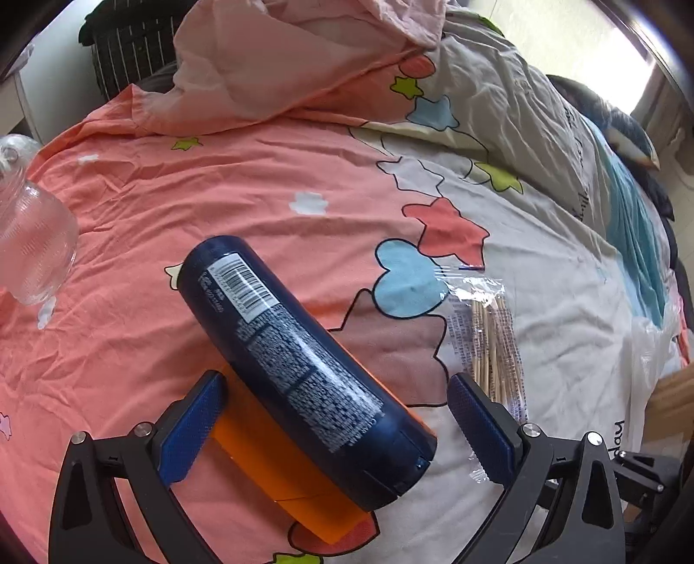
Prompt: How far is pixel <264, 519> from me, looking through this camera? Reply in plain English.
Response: Approximately 9.9 cm.

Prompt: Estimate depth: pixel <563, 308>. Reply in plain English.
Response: Roughly 18.8 cm from the viewpoint.

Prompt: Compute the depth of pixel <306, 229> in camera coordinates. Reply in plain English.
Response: Roughly 17.8 cm.

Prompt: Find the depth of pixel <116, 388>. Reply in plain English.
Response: It's roughly 11.3 cm from the lens.

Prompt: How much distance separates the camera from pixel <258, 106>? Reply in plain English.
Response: I'd say 21.5 cm.

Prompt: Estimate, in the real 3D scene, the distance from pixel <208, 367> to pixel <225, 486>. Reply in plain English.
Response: Approximately 6.6 cm.

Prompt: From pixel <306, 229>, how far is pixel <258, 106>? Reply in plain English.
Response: 16.5 cm

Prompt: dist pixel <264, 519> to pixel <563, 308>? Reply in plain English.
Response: Just about 29.0 cm.

